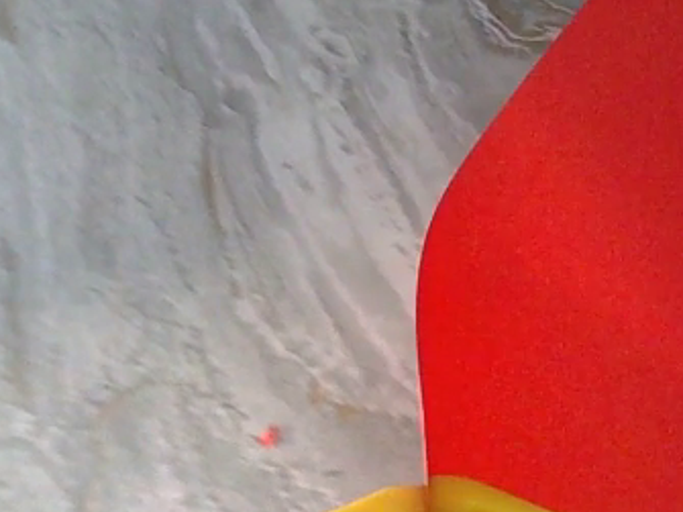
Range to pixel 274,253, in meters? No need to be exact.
0.18 m
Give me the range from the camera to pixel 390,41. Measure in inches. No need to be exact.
7 in
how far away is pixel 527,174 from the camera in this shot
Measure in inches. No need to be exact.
6 in
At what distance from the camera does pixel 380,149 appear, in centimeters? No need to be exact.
18 cm
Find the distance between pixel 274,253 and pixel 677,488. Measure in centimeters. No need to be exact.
9 cm
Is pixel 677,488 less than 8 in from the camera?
yes
